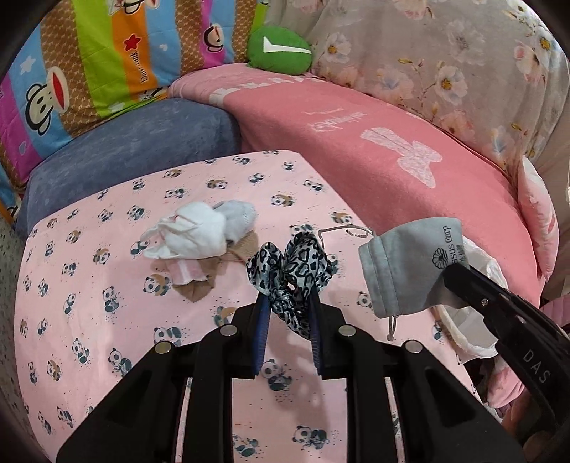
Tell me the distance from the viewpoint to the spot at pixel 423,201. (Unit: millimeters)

about 383 millimeters

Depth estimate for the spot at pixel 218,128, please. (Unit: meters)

about 0.595 meters

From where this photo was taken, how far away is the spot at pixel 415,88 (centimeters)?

about 70.2 centimeters

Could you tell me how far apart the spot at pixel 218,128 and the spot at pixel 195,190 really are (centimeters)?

about 36.6 centimeters

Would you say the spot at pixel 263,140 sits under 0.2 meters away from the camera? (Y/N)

N

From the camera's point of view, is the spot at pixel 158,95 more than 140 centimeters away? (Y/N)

N

